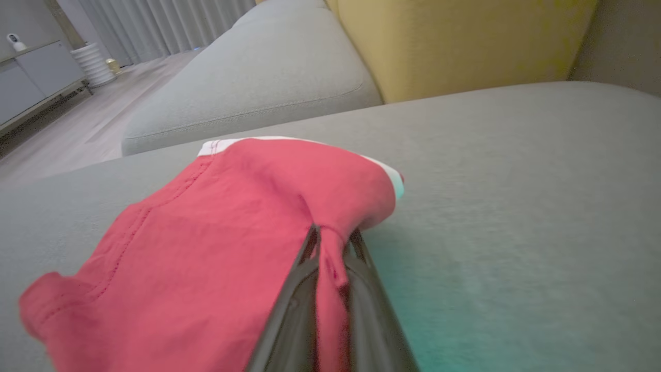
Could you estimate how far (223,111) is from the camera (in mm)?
486

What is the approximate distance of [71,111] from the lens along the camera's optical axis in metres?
2.081

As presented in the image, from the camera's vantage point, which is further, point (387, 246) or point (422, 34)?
point (422, 34)

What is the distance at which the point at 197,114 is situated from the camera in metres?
0.492

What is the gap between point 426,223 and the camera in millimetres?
165

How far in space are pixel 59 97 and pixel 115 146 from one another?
62.90 inches

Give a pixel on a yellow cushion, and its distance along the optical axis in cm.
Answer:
(455, 46), 37.5 cm

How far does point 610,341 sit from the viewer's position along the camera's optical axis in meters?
0.107

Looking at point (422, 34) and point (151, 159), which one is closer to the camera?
point (151, 159)

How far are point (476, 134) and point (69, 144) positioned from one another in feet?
7.228

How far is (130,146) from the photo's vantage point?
1.654ft

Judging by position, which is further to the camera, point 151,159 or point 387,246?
point 151,159

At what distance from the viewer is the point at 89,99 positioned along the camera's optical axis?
225.9cm

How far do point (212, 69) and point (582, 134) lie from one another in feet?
2.263

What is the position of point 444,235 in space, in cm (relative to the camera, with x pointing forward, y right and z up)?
(15.7, 7.1, -1.8)

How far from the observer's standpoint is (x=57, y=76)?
2.051 m

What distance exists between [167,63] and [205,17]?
708 millimetres

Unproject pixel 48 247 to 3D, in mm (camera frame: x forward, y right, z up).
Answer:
(213, -250, -36)
